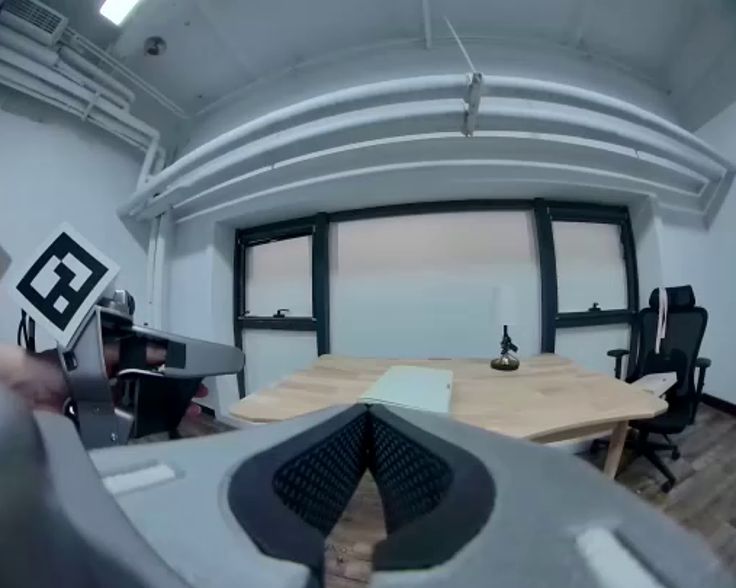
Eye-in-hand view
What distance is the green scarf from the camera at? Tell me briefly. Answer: I don't see the green scarf anywhere in the frame.
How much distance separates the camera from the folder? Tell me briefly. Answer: The depth is 2.1 ft.
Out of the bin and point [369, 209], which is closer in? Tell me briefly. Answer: I can't find the bin in this picture.
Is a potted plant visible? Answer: Nope.
